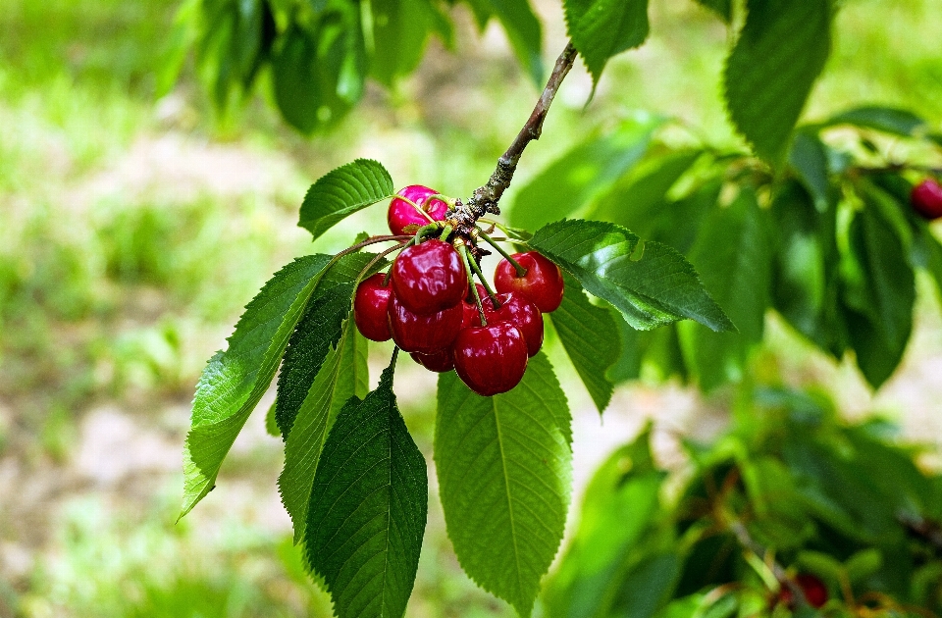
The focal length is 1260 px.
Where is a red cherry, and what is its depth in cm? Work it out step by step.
Location: (491, 357)
Edge pixels: (457, 371), (526, 342)
Apparent size = sqrt((526 - 457)^2 + (371 - 342)^2) = 75 px
Physical size: about 2.3 cm
Distance = focal length * physical size / apparent size = 1260 * 2.3 / 75 = 38.6 cm
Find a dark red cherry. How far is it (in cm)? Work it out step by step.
Location: (429, 277)
Edge pixels: (392, 281), (465, 274)
Apparent size = sqrt((465 - 392)^2 + (281 - 274)^2) = 73 px
Physical size: about 2.2 cm
Distance = focal length * physical size / apparent size = 1260 * 2.2 / 73 = 38.0 cm
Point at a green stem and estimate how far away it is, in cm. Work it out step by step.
Location: (471, 282)
Edge pixels: (460, 242), (485, 325)
Apparent size = sqrt((485 - 460)^2 + (325 - 242)^2) = 87 px
Physical size: about 2.8 cm
Distance = focal length * physical size / apparent size = 1260 * 2.8 / 87 = 40.6 cm
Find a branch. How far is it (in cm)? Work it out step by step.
Location: (516, 149)
Edge pixels: (469, 226), (575, 49)
Apparent size = sqrt((575 - 469)^2 + (226 - 49)^2) = 206 px
Physical size: about 6.7 cm
Distance = focal length * physical size / apparent size = 1260 * 6.7 / 206 = 41.0 cm
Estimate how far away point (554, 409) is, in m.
0.44
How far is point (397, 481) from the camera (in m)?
0.41
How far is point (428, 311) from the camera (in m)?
0.38
